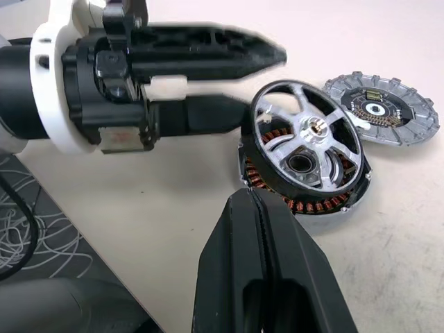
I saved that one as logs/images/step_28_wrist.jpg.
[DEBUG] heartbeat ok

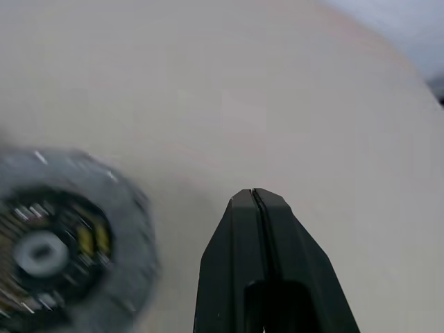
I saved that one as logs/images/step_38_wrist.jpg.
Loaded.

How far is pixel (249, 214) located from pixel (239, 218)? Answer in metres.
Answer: 0.003
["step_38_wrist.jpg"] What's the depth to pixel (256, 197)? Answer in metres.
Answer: 0.084
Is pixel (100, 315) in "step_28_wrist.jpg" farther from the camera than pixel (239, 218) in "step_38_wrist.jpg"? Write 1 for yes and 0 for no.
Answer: 1
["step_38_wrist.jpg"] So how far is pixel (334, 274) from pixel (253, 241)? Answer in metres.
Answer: 0.019
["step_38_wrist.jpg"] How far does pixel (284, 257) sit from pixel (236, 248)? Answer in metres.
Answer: 0.011
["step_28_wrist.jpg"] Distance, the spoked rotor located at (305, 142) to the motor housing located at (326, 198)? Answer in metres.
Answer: 0.035
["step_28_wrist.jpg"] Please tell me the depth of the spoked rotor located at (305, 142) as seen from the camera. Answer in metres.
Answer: 0.164
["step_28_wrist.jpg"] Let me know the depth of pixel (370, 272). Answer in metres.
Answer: 0.163
